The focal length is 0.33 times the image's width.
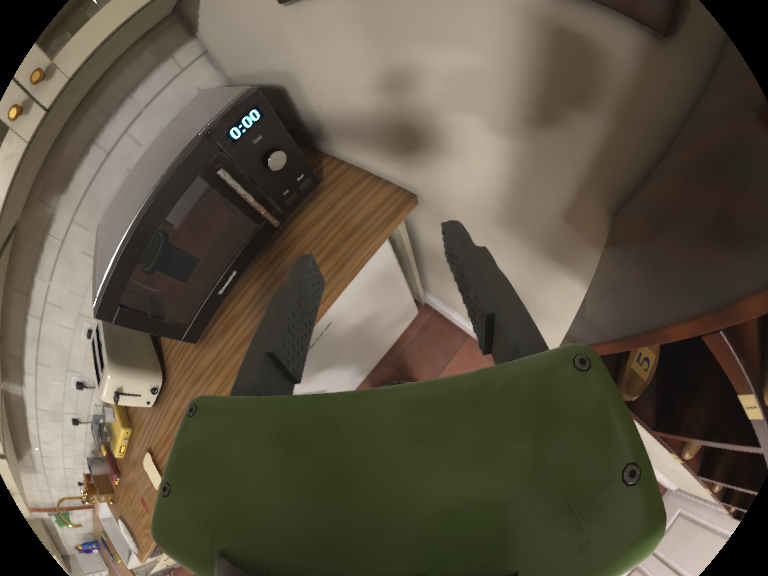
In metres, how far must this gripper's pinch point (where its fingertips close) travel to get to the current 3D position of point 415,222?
0.50

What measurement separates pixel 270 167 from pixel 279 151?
33 millimetres

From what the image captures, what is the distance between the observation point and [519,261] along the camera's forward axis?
425 millimetres

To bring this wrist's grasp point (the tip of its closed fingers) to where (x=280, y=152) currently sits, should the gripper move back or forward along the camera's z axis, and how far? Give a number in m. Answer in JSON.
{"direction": "forward", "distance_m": 0.244}

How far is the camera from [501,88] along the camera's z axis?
177mm

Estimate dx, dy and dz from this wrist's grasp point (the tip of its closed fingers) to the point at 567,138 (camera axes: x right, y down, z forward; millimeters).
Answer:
(177, -120, 27)

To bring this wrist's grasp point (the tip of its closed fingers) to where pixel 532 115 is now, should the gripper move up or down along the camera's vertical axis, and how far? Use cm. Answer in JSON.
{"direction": "up", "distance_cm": 14.4}

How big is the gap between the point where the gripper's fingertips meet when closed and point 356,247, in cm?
34.7

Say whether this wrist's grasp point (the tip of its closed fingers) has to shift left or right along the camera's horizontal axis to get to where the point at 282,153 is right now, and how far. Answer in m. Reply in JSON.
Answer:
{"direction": "left", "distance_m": 0.179}

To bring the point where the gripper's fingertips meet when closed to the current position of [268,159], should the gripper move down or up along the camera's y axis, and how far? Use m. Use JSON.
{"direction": "up", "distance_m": 0.203}

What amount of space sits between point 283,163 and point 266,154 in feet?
0.12

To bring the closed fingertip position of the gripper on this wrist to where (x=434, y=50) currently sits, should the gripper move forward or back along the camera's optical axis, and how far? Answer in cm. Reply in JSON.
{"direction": "forward", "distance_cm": 3.5}

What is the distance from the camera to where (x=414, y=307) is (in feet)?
3.75

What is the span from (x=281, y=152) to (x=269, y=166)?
3.3 centimetres

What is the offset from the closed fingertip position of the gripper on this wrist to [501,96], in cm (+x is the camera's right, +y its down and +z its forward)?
(11.8, -16.6, 4.1)

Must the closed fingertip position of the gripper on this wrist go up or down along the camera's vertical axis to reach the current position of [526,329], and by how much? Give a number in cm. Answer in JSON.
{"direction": "down", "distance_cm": 3.4}

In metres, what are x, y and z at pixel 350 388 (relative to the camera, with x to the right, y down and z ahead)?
(-0.157, 0.470, 1.134)

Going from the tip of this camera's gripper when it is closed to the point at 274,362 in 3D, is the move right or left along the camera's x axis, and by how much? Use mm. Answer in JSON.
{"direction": "left", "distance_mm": 38}

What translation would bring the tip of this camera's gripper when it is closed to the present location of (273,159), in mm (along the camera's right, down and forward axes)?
(-193, -205, 242)

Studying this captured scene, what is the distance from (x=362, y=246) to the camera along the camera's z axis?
0.48 m
